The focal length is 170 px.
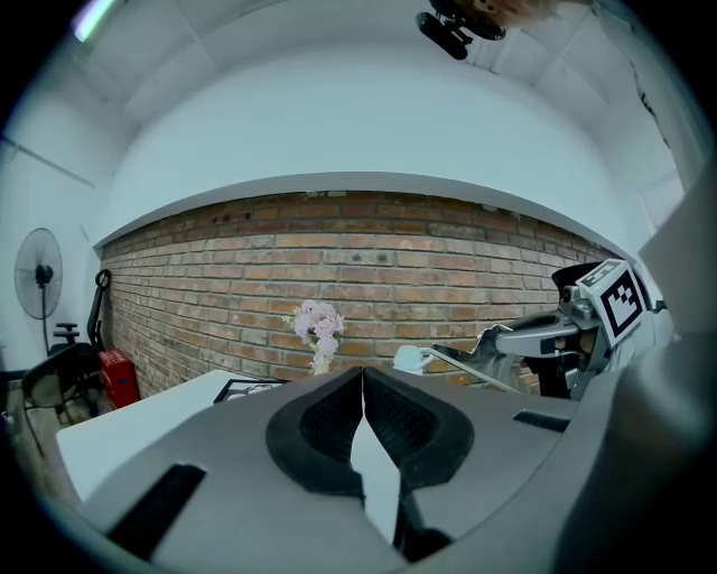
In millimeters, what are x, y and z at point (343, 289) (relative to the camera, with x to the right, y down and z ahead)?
(-52, 14, 542)

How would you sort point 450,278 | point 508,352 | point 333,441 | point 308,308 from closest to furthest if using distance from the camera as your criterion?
point 333,441, point 508,352, point 308,308, point 450,278

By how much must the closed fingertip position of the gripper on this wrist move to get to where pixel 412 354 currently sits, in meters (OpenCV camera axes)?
(0.132, 0.128, 0.303)

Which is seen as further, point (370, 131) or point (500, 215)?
point (500, 215)

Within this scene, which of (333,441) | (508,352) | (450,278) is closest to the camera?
(333,441)

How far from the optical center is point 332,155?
43.6 cm

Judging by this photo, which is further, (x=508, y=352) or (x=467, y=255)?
(x=467, y=255)

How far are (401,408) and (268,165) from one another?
2.181 feet

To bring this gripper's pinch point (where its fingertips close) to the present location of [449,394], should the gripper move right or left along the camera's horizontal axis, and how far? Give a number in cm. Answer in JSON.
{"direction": "right", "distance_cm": 3.3}

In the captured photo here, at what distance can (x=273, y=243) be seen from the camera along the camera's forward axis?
565mm

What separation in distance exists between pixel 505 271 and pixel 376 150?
2.069 ft

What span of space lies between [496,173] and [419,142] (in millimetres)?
288

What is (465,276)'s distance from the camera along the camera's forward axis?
0.534 metres

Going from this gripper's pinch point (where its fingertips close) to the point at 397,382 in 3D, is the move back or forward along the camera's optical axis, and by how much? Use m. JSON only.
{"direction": "back", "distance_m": 0.034}

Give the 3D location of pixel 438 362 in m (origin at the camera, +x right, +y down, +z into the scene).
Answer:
(0.265, 0.259, 0.508)

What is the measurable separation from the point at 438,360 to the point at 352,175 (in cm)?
64.8

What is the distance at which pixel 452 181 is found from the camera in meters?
0.428

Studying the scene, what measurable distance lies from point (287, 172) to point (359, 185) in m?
0.229

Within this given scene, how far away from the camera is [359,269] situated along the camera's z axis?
547 mm

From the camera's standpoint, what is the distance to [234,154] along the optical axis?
0.455 meters

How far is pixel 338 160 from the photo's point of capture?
17.08 inches

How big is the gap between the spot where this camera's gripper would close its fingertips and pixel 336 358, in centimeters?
45.5

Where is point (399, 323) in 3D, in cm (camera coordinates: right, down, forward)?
(12.8, 12.2, 52.6)

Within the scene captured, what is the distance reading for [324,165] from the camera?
1.425 feet

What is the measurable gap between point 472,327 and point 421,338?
19.0 cm

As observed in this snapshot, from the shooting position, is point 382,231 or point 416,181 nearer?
point 416,181

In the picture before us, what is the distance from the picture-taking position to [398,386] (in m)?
0.073
